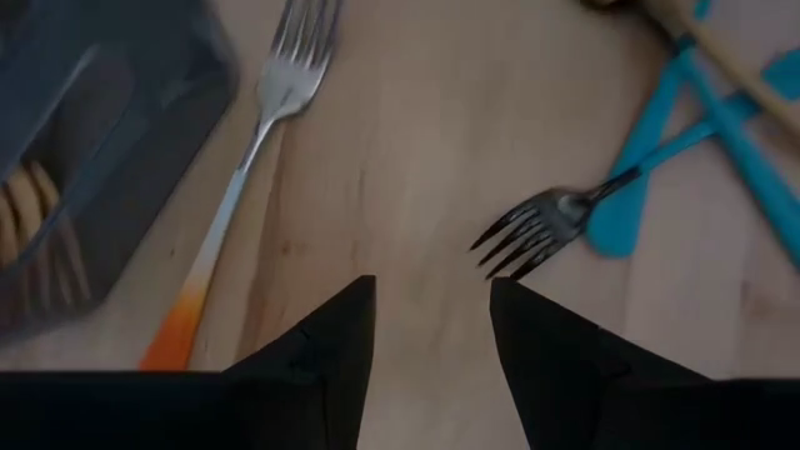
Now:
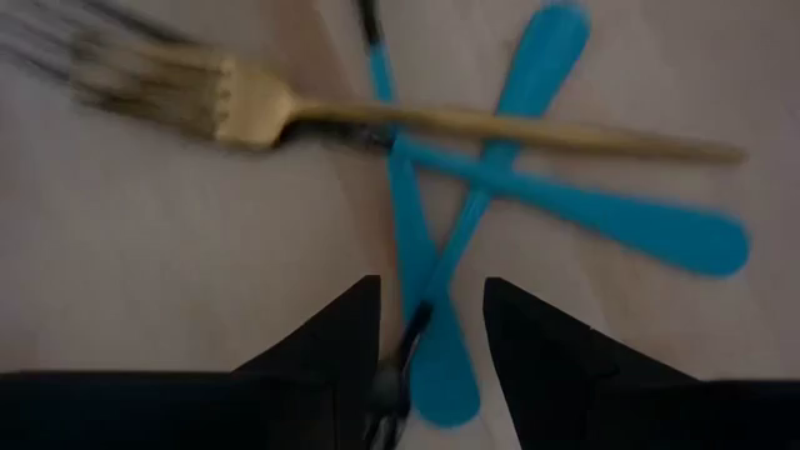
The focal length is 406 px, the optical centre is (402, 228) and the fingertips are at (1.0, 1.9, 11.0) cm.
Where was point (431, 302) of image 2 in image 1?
[641, 171]
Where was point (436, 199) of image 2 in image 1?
[679, 112]
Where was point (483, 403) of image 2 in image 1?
[635, 250]
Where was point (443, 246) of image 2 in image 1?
[663, 144]
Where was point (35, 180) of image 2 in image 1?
out of view
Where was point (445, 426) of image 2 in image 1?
[600, 256]
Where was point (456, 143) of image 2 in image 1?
[721, 79]
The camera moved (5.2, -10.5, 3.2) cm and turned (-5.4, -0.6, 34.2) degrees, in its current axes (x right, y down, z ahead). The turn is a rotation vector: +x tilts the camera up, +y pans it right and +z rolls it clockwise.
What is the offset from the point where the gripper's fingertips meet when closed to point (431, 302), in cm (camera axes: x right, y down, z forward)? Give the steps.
Same point in image 1: (641, 171)
Lens distortion: small
Corrected for the turn = (641, 171) rotated by (5.4, 0.6, -34.2) degrees = (567, 1)
Parallax in y = 1 - 302 = -301 px
Pixels from centre = 1 - 228 = -227 px
Depth = (focal length × move down - pixels from centre × move ahead) / parallax = (406 × (-10.5) - (-227) × 3.2) / (-301) = (-4263 - (-726.4)) / (-301) = -3536.6 / (-301) = 11.7 cm
Right of the camera = (x - centre x) × depth / focal length = (431 - 402) × 11.7 / 406 = 0.8 cm
Down from the camera = (y - centre y) × depth / focal length = (302 - 228) × 11.7 / 406 = 2.1 cm
Offset = (right, down, depth) - fingertips = (0.8, 2.1, 11.7) - (1.0, 1.9, 11.0) = (-0.2, 0.2, 0.7) cm
Between the fingers? maybe
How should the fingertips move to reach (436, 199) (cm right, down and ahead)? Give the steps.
Same point in image 1: (679, 112)
Lens distortion: small
Corrected for the turn = (679, 112) rotated by (5.4, 0.6, -34.2) degrees = (568, -76)
Parallax in y = -76 - 199 = -275 px
Pixels from centre = -76 - 228 = -304 px
Depth = (focal length × move down - pixels from centre × move ahead) / parallax = (406 × (-10.5) - (-304) × 3.2) / (-275) = (-4263 - (-972.8)) / (-275) = -3290.2 / (-275) = 12.0 cm
Right of the camera = (x - centre x) × depth / focal length = (436 - 402) × 12.0 / 406 = 1.0 cm
Down from the camera = (y - centre y) × depth / focal length = (199 - 228) × 12.0 / 406 = -0.9 cm
Offset = (right, down, depth) - fingertips = (1.0, -0.9, 12.0) - (1.0, 1.9, 11.0) = (0.0, -2.8, 1.0) cm
Between the fingers? no
